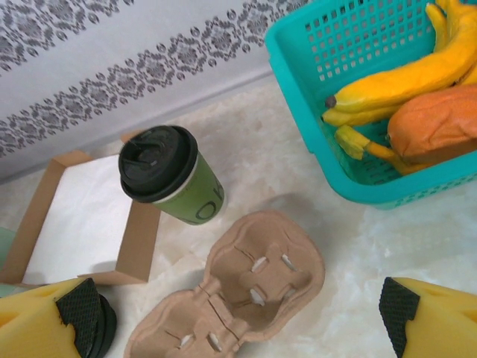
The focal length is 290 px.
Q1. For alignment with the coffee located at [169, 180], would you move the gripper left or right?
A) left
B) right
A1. A

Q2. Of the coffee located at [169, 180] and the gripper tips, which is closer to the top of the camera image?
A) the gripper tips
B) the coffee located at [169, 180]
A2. B

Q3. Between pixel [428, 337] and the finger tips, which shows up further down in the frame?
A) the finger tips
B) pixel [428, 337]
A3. B

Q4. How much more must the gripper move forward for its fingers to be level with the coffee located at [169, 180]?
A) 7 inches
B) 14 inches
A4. A

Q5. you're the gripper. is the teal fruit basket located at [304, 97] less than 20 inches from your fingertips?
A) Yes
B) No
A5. A

